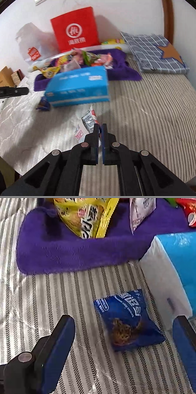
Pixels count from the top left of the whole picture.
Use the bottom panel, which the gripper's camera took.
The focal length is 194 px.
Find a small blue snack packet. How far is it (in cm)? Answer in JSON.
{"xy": [130, 322], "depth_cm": 17.9}
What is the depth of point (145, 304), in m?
0.199
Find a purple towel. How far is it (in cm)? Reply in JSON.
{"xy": [70, 252], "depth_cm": 18.8}
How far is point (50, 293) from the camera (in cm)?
19.3
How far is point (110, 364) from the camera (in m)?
0.166
